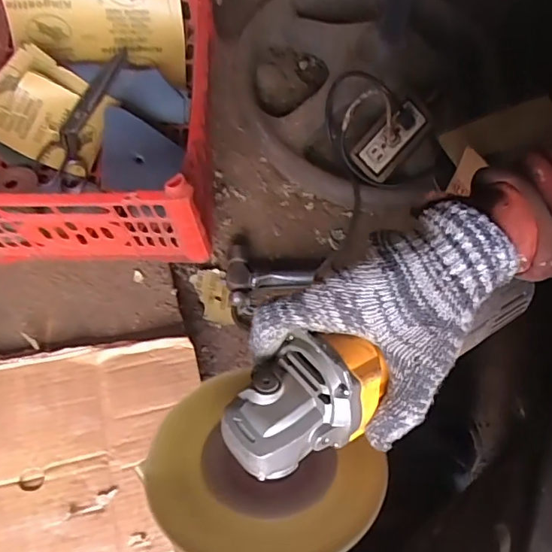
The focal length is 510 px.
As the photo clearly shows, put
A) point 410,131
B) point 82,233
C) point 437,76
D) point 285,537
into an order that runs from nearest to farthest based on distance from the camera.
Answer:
1. point 285,537
2. point 82,233
3. point 410,131
4. point 437,76

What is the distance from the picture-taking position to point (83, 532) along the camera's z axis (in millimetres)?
571

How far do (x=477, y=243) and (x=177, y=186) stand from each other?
391 mm

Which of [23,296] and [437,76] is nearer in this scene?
[23,296]

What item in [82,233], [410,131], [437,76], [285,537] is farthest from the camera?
[437,76]

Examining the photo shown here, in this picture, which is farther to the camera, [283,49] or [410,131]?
[283,49]

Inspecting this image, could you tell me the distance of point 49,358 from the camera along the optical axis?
65.9cm

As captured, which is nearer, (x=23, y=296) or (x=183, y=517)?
(x=183, y=517)

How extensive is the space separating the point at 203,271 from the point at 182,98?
0.239m

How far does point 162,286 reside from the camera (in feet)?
2.327

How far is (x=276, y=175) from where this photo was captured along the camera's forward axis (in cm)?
82.1

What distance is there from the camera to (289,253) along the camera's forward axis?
0.772 m

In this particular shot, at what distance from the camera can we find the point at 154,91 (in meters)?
0.787

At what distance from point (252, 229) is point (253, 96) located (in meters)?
0.204

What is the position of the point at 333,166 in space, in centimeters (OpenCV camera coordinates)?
(9.6, -16.1, 80.8)

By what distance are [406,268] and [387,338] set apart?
0.043 meters

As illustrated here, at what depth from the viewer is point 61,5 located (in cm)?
84.5

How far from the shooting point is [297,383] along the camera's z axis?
30.0 cm

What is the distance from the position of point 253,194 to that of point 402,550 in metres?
0.589

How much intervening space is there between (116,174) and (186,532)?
558mm

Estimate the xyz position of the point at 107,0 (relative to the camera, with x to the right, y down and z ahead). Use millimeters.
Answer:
(-222, -378, 846)

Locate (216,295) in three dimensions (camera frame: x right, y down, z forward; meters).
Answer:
(-0.074, 0.033, 0.734)

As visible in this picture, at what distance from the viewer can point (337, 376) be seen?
281 millimetres
